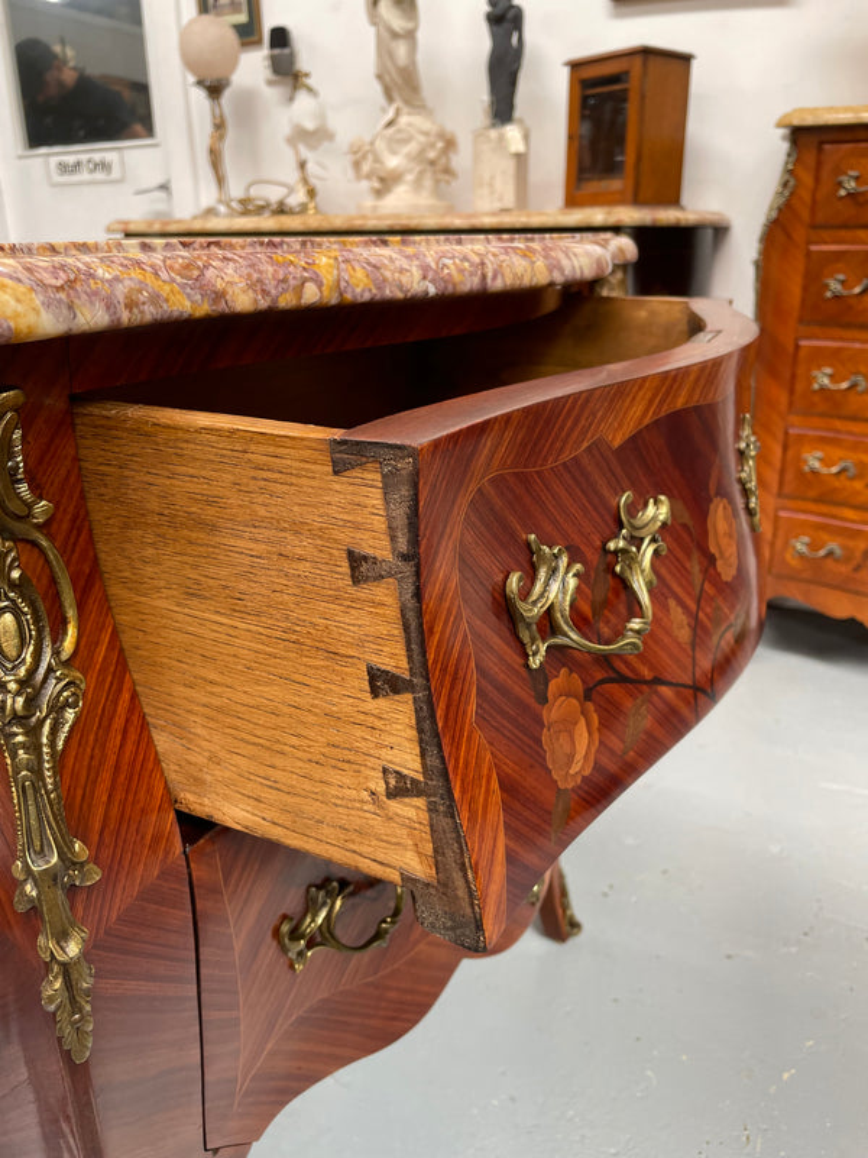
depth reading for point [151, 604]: 94.0 cm.
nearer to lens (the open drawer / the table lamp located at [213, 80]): The open drawer.
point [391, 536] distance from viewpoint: 85.4 cm.
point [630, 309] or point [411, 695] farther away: Point [630, 309].
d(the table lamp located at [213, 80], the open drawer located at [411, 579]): 233.4 cm.
